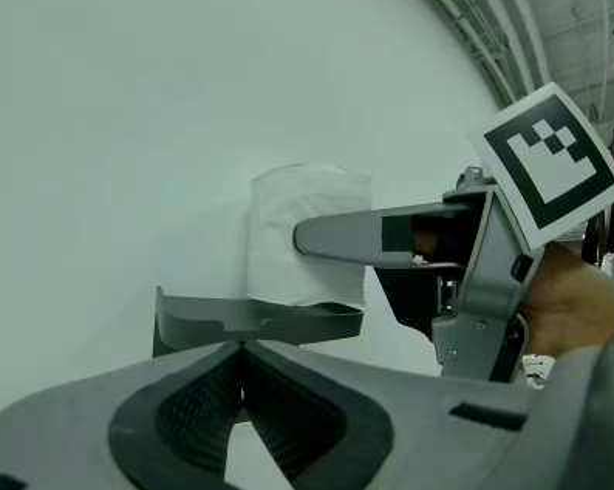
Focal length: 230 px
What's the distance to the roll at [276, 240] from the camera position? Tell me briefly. That's 16.8 cm.
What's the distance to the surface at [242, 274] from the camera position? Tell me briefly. That's 22.9 cm.
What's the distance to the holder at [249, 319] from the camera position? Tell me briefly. That's 15.3 cm.
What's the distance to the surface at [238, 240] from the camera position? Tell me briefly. That's 22.5 cm.
